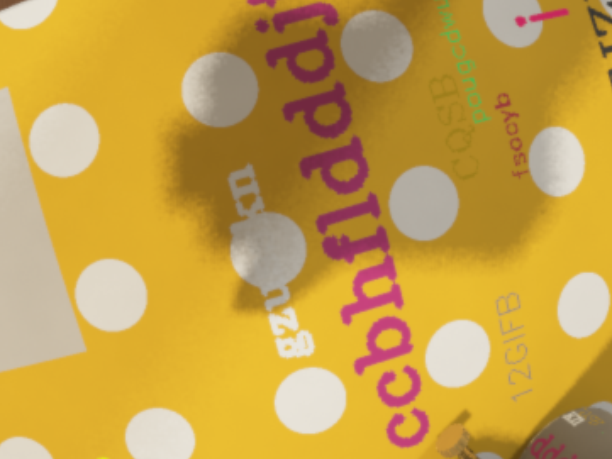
How far from pixel (373,190) is the bolt near (458,446)? A rough figure will do. -> 9 centimetres
Between pixel (595,422) and pixel (178,283), how far is it? A rough figure will do. -> 15 centimetres
What's the depth to the bolt near (458,446)? A rough figure will do. -> 18 centimetres
